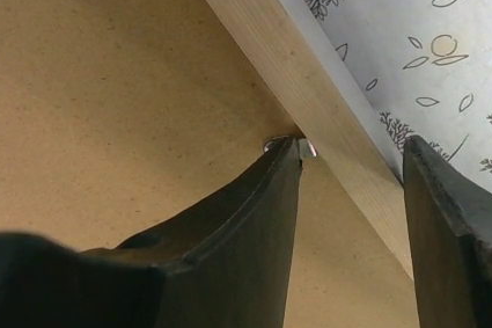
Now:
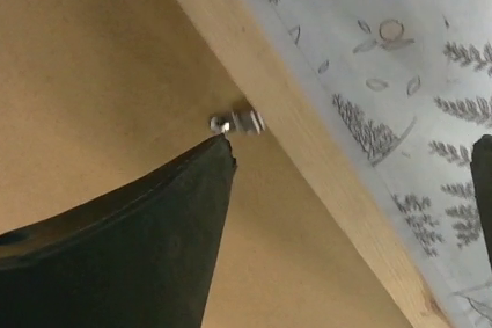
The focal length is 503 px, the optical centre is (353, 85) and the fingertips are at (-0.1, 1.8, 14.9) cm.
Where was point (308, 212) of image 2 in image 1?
[358, 234]
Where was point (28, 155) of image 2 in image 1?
[80, 179]
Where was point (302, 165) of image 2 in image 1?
[352, 188]
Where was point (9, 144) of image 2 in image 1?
[61, 168]
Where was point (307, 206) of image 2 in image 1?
[356, 228]
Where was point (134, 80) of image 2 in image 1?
[185, 104]
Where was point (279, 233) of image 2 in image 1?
[330, 253]
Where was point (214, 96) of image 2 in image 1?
[269, 120]
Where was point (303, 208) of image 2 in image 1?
[353, 230]
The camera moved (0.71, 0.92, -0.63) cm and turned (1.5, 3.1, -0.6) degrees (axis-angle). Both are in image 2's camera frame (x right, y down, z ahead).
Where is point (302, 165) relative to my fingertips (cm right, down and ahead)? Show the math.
Match in image 1: (352, 188)
Lens distortion: small
Without the rotation = (352, 188) rotated by (-1.5, -3.1, 0.6) degrees = (324, 202)
Disparity in y = 202 - 165 = 37 px
Pixels from centre = 202 - 85 = 117 px
Depth = (focal length * move down - pixels from centre * move ahead) / disparity = (503 * 0.92 - 117 * (-0.63)) / 37 = (462.76 - (-73.71)) / 37 = 536.47 / 37 = 14.5 cm
Right of the camera = (x - centre x) * depth / focal length = (302 - 353) * 14.5 / 503 = -1.5 cm
Down from the camera = (y - centre y) * depth / focal length = (165 - 85) * 14.5 / 503 = 2.3 cm
Offset = (right, down, depth) - fingertips = (-1.5, 2.3, 14.5) - (-0.1, 1.8, 14.9) = (-1.4, 0.5, -0.4) cm
Between the fingers? yes
